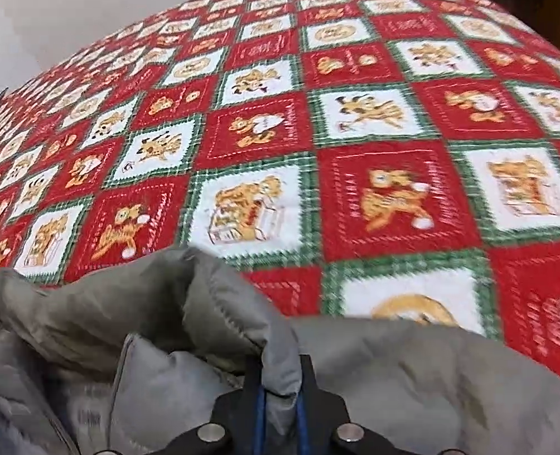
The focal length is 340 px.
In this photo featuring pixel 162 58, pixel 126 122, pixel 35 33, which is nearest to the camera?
pixel 126 122

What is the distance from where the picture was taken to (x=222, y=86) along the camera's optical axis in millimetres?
355

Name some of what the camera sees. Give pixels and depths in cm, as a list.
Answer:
- red patterned bedspread (383, 144): 23.6 cm

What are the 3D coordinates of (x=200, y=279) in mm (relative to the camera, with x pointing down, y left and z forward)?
(18, 28, 117)

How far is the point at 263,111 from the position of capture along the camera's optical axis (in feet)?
0.98

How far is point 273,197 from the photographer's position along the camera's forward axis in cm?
22.7

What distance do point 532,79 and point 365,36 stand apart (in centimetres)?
19.6

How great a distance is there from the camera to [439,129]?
0.771 ft

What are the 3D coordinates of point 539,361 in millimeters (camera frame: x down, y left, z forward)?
(61, -131, 125)

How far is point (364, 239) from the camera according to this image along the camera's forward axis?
19.2 centimetres

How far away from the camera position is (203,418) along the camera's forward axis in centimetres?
9.4

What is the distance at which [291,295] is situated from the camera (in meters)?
0.18

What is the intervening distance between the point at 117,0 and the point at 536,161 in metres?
2.03

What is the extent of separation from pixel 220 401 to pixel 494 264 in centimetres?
15.9

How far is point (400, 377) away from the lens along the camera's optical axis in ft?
0.39

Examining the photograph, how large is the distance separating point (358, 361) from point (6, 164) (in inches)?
24.42

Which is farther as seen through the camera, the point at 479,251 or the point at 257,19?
the point at 257,19

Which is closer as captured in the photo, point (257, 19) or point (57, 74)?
point (257, 19)
